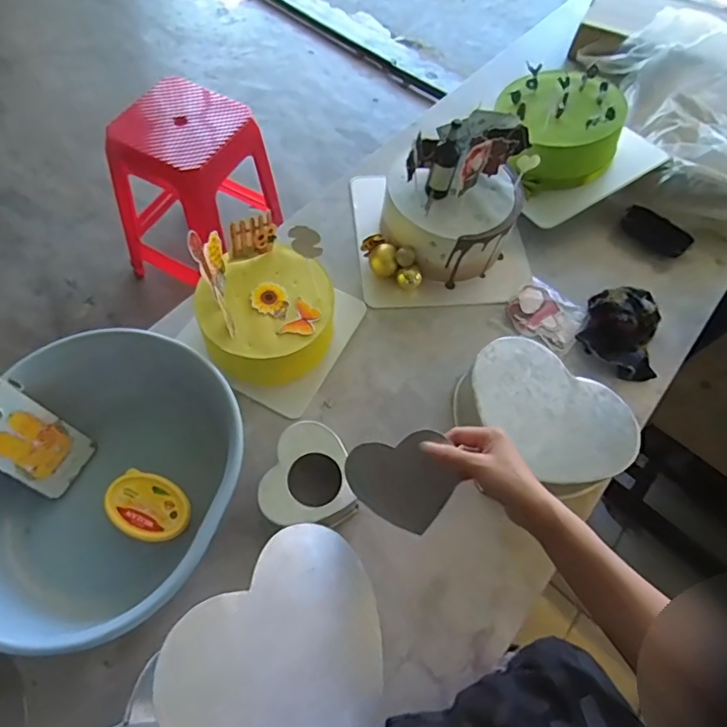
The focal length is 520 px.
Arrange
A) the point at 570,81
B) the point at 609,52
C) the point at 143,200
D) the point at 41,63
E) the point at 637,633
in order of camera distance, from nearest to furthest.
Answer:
the point at 637,633, the point at 570,81, the point at 609,52, the point at 143,200, the point at 41,63

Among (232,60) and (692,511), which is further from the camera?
(232,60)

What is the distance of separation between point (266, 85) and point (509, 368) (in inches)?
71.69

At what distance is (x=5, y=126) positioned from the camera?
173.7 cm

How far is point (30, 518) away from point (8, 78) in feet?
6.699

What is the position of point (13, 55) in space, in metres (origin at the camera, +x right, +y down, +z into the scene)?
(-1.435, -1.261, 2.027)

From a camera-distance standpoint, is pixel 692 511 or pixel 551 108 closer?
pixel 551 108

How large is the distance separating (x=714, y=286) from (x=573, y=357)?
1.028 ft

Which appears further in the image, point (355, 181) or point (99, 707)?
point (355, 181)

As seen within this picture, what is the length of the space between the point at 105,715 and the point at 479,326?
63.4cm

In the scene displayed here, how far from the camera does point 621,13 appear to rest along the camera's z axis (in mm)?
1030

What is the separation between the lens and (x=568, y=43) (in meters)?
1.033

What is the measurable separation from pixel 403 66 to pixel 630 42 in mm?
1227

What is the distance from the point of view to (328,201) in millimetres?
823

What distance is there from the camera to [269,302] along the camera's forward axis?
658mm

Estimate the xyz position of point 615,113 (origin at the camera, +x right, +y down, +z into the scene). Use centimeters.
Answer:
(38.0, -37.7, 78.6)

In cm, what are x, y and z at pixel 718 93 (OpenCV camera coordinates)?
(63.1, -48.2, 93.4)

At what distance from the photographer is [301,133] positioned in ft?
6.027

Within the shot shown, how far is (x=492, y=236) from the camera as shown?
2.373 ft

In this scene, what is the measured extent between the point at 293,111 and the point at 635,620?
1958 millimetres

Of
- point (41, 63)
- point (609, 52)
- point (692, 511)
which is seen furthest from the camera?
point (41, 63)

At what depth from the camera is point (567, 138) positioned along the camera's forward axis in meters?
0.789

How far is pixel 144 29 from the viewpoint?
2.141 meters
